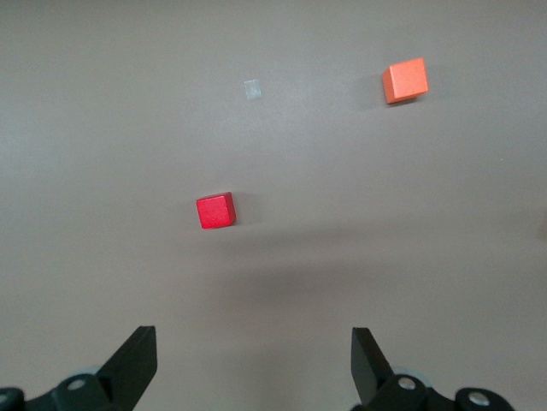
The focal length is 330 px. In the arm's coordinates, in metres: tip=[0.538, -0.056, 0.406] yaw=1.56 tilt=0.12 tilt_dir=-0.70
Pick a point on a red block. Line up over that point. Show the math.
Red block: at (215, 209)
Going straight down, the gripper lands at: (288, 202)
Error right in the image ≈ -0.115 m
Error up in the image ≈ -0.002 m
Image right, in the arm's axes = (cos(yaw), sin(yaw)) = (cos(1.56), sin(1.56)) = (0.011, 1.000)
Image up, in the arm's axes = (-sin(yaw), cos(yaw)) = (-1.000, 0.011)
Move = error right × image right + error up × image up = -0.115 × (0.011, 1.000) + (-0.002) × (-1.000, 0.011) = (0.001, -0.115) m
Goal = tip + move = (0.538, -0.056) + (0.001, -0.115) = (0.539, -0.171) m
Length of the move = √(0.001² + (-0.115)²) = 0.115 m
Lined up before moving (within 0.02 m)? 0.115 ≥ 0.02, so no
